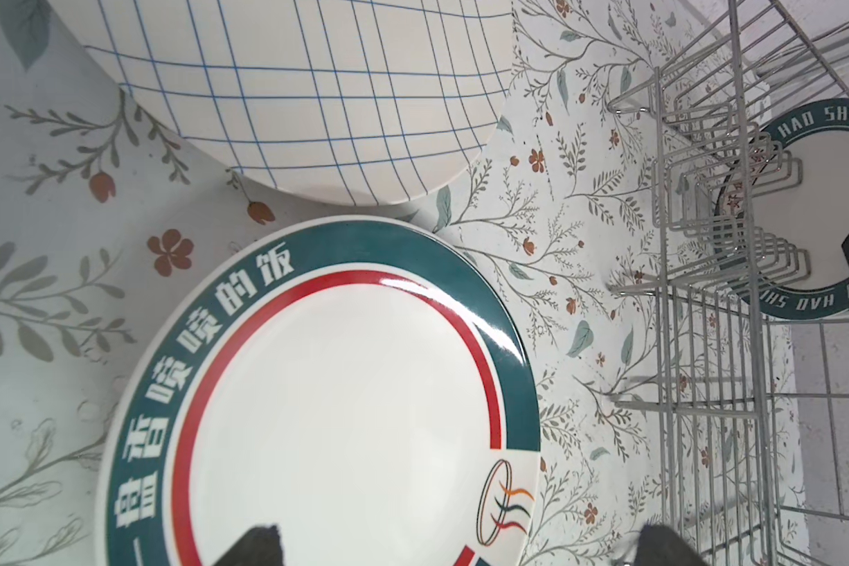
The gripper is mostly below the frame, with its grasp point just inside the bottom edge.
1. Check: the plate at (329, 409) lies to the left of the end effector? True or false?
True.
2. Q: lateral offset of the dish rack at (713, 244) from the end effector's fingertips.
Right 241 millimeters.
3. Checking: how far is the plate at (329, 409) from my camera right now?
About 213 millimeters.
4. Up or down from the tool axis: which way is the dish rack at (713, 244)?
Down.
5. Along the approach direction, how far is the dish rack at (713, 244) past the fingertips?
About 358 millimeters.
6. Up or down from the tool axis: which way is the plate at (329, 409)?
Down.
